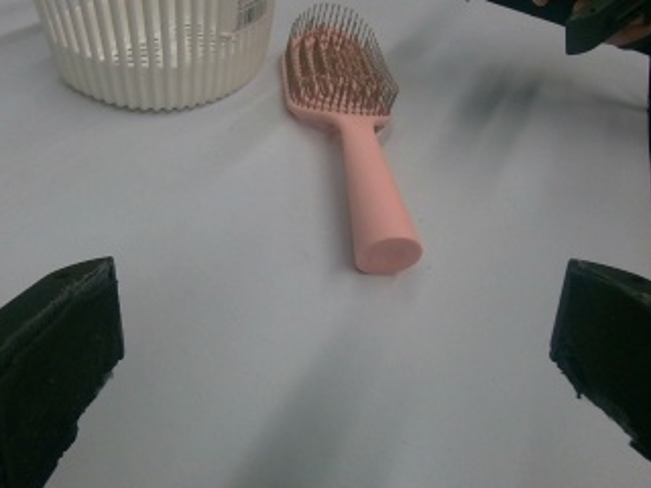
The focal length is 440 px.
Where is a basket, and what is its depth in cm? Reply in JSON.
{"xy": [155, 51], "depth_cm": 23.8}
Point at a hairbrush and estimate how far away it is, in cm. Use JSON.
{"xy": [354, 143], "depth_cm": 24.9}
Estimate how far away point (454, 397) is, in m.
0.184
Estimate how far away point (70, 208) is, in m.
0.218
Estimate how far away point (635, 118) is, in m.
0.368
